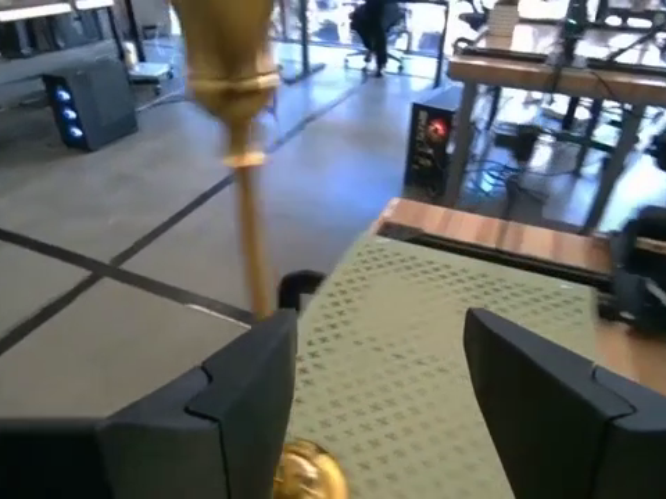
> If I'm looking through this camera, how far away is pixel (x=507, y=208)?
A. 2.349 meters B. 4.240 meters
A.
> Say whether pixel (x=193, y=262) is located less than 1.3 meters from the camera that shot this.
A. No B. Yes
A.
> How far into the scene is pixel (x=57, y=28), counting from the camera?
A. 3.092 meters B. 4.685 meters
A.
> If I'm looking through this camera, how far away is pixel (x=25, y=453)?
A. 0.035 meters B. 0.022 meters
A.
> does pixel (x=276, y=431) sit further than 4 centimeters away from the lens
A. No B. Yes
B.
